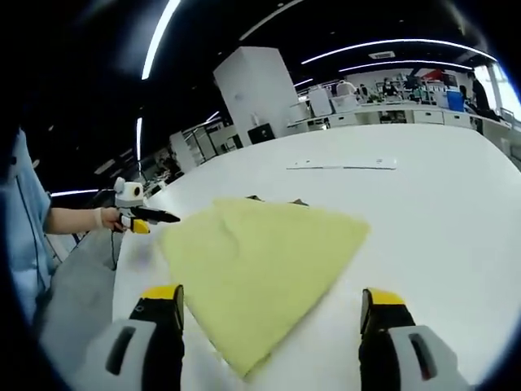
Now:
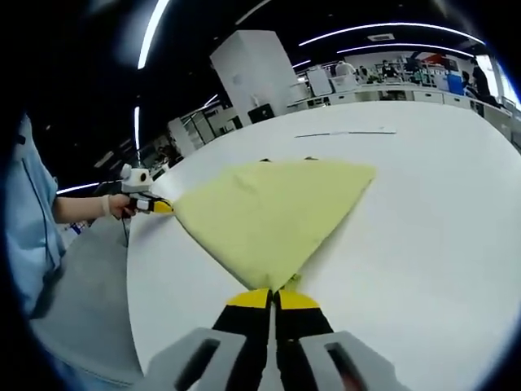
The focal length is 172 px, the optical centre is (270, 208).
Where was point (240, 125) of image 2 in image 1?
[240, 145]
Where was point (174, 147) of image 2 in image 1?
[175, 161]
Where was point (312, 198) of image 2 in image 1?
[289, 260]
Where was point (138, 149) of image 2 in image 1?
[139, 160]
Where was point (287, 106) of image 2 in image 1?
[287, 126]
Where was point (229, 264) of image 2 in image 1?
[200, 321]
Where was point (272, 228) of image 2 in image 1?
[243, 293]
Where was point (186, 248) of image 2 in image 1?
hidden
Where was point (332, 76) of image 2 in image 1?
[333, 96]
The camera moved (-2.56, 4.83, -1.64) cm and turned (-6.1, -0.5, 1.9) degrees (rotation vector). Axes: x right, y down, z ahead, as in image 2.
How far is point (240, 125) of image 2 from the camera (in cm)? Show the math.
Same point in image 1: (240, 145)
Lens distortion: too large to triangulate
Depth by eye ≈ 324.0 cm
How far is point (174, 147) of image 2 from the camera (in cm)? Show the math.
Same point in image 1: (175, 161)
Lens distortion: too large to triangulate
Depth by eye ≈ 478.3 cm
